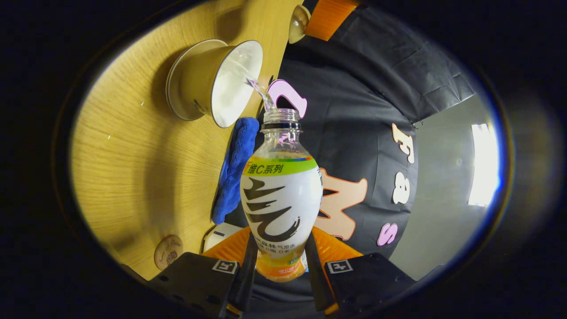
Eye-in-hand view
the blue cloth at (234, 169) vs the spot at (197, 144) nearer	spot at (197, 144)
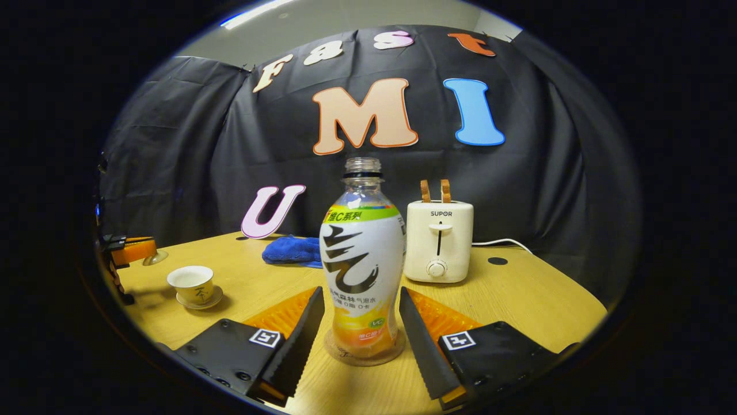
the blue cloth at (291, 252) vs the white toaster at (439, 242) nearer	white toaster
